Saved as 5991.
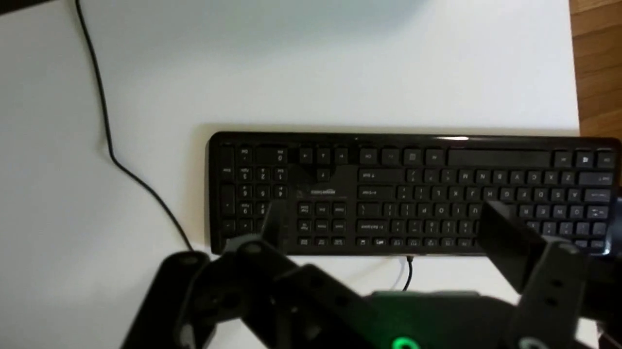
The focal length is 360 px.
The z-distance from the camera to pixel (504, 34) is 37.3 cm.
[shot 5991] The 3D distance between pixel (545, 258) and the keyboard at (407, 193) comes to 28.2 cm.
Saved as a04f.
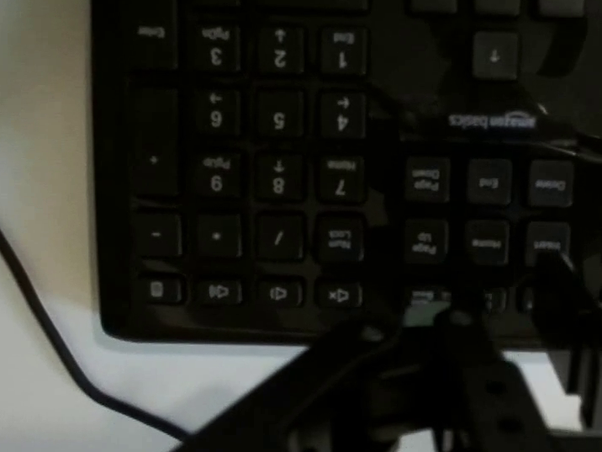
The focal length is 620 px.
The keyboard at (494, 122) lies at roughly 18.2 cm from the camera.
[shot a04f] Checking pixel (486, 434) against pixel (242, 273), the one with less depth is pixel (486, 434).
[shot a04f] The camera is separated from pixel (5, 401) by 24.5 cm.
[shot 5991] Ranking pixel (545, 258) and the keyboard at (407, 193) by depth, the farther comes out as the keyboard at (407, 193).
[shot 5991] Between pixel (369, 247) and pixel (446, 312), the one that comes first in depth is pixel (446, 312).
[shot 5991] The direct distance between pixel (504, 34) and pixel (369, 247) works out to 26.8 cm.
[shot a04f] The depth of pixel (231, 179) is 19.5 cm.
